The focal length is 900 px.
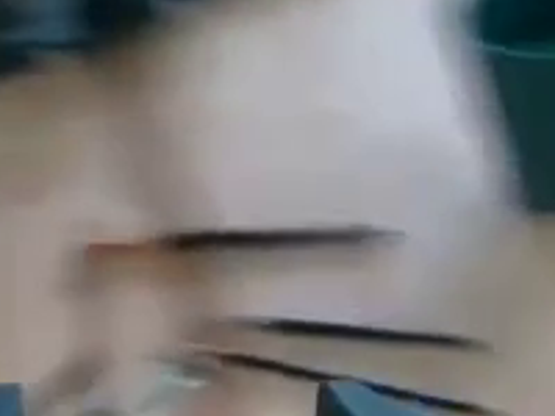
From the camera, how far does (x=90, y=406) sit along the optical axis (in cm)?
44.8

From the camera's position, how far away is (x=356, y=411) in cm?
9.5

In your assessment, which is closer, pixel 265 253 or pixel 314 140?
pixel 265 253

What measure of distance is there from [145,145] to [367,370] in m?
0.25

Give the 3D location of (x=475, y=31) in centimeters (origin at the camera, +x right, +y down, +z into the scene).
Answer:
(8.5, -7.8, 42.9)

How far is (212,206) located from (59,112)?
18.9 centimetres

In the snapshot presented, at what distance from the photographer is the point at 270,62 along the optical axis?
2.071ft

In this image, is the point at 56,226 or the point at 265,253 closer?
the point at 265,253

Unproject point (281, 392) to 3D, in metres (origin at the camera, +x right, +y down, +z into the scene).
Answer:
(0.001, 0.087, 0.427)

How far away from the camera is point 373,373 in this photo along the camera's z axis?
423mm

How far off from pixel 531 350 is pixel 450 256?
69mm

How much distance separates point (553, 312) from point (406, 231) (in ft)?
0.28

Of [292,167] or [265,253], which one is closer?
[265,253]

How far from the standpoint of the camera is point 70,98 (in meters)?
0.67

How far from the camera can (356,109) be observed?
0.57 m

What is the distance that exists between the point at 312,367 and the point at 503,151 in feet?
0.44

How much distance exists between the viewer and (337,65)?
607mm

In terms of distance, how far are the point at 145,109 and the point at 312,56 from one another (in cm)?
11.8

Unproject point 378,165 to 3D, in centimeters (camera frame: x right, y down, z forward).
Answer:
(5.4, -2.3, 52.7)

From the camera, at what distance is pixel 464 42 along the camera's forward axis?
41.1 centimetres

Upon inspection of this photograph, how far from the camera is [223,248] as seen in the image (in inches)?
20.02
